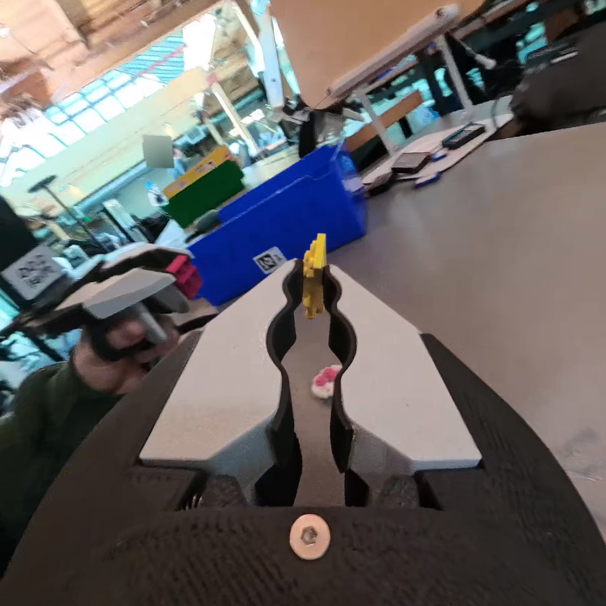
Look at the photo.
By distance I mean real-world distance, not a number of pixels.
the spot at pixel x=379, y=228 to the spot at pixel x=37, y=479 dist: 44 cm.
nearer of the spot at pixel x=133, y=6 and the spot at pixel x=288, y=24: The spot at pixel x=288, y=24.
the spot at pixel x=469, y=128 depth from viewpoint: 51 cm.
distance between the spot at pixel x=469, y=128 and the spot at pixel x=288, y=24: 35 cm.
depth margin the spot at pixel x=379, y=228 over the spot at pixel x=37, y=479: 12 cm.
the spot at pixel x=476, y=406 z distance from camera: 7 cm.
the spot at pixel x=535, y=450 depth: 6 cm.
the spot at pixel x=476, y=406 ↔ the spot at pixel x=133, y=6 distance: 681 cm.
